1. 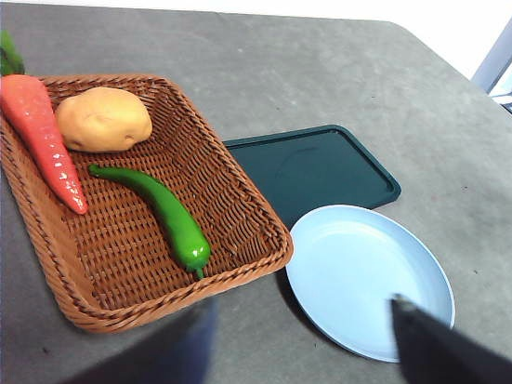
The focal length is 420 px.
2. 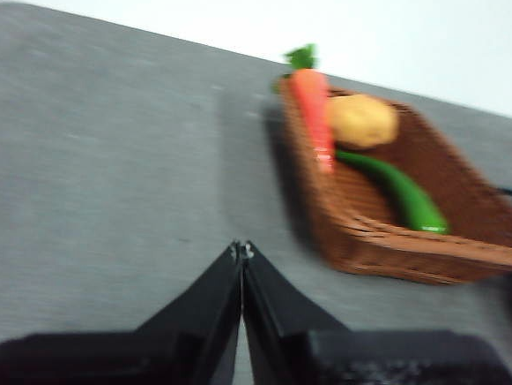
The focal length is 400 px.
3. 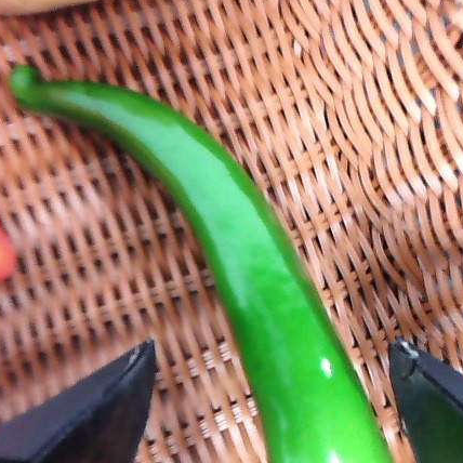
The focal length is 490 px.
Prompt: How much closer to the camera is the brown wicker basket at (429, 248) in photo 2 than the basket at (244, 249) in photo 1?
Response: 15.1 centimetres

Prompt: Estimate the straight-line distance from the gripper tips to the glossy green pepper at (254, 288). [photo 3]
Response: 2.0 centimetres

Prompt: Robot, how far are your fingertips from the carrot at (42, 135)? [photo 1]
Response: 35.0 centimetres

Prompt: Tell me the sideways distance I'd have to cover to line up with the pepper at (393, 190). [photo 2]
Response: right by 14.7 centimetres

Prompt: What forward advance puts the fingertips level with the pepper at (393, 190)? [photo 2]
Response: 24.3 centimetres

